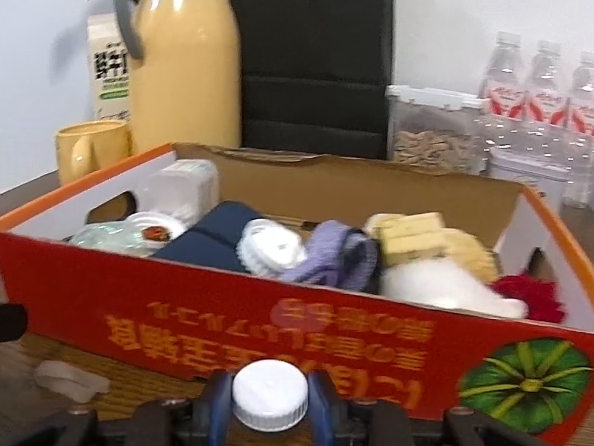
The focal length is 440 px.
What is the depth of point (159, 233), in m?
0.277
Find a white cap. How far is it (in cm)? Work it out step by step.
Position in the image: (270, 390)
Edge pixels: (270, 359), (270, 432)
Span in pixels = 432 - 359 = 73 px
Actual span: about 2.3 cm
Distance = focal length * actual span / span in pixels = 440 * 2.3 / 73 = 13.9 cm
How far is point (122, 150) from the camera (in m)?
0.507
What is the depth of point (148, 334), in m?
0.208
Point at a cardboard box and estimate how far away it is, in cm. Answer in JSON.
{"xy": [148, 312], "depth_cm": 20.0}
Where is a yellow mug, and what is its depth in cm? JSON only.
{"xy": [91, 146], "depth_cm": 46.1}
